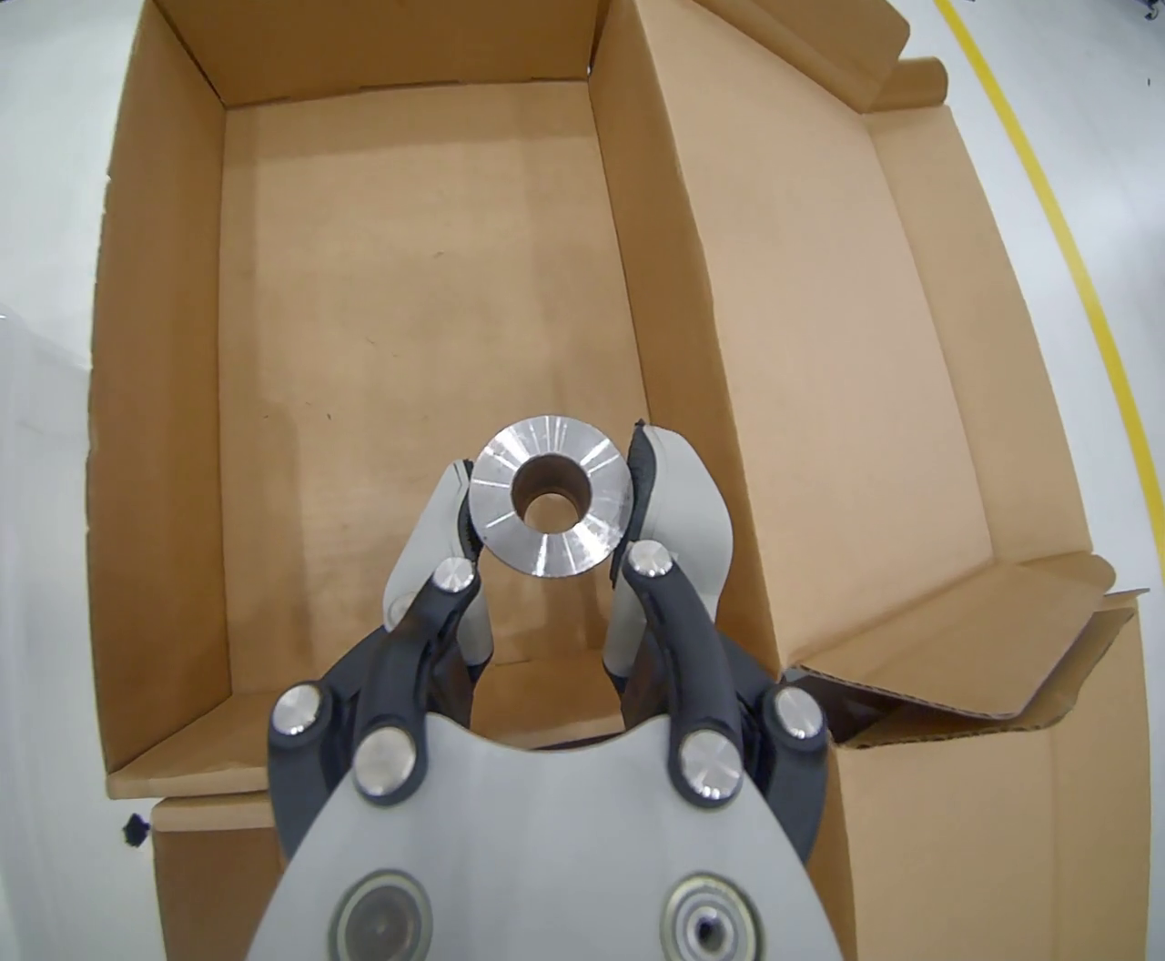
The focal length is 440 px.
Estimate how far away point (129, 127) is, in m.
0.152
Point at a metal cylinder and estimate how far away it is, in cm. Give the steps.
Location: (568, 459)
Edges: (530, 573), (571, 419)
Span in pixels = √((571 − 530)² + (573 − 419)²) = 159 px
Physical span ≈ 4.0 cm
Depth = focal length × physical span / span in pixels = 440 × 4.0 / 159 = 11.1 cm
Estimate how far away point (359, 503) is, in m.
0.195
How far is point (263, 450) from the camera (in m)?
0.194
